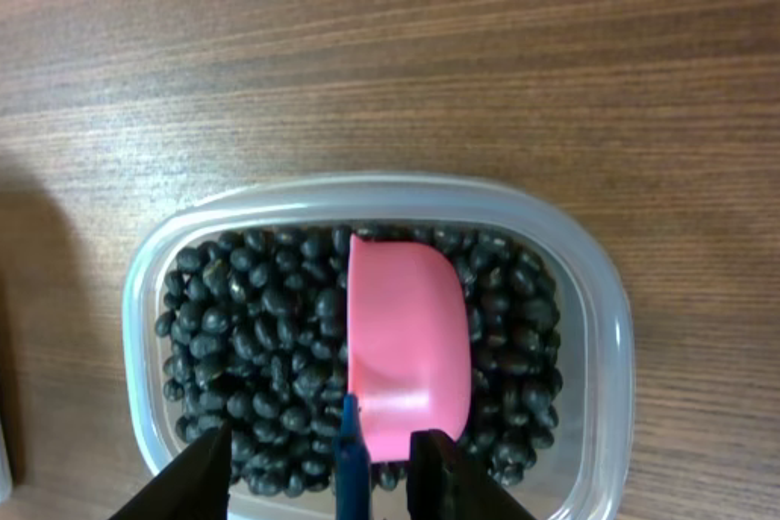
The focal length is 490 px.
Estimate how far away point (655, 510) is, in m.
0.190
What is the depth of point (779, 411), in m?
0.173
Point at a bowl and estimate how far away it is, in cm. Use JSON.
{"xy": [568, 491], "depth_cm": 13.8}
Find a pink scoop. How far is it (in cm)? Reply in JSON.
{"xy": [408, 310], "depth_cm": 14.3}
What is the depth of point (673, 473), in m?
0.186
